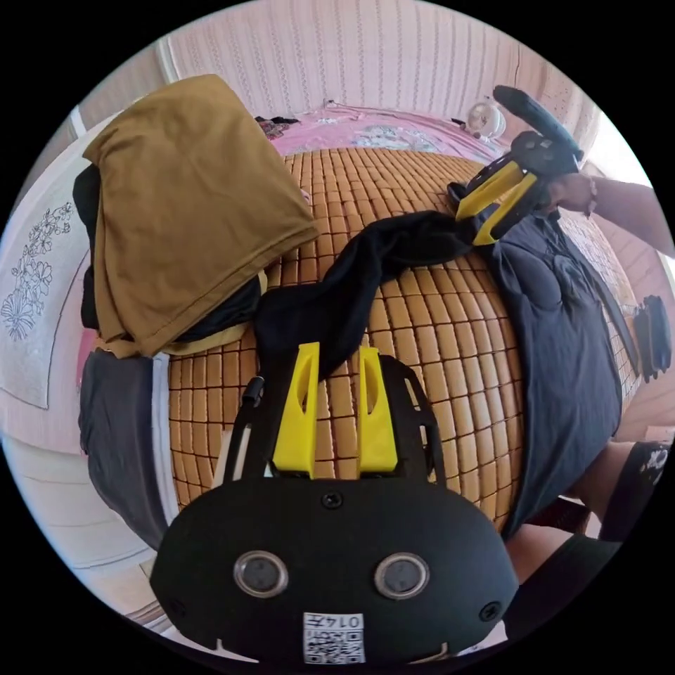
pixel (271, 276) distance to camera: 307 mm
distance pixel (271, 276) to pixel (309, 302): 89 mm
camera range to pixel (221, 343): 271 mm
distant one of pixel (226, 181), pixel (479, 252): pixel (479, 252)
range to pixel (323, 273): 310 mm
lens-to-pixel (309, 302) distance: 283 mm
Distance (pixel (221, 343), pixel (479, 252)): 496 mm
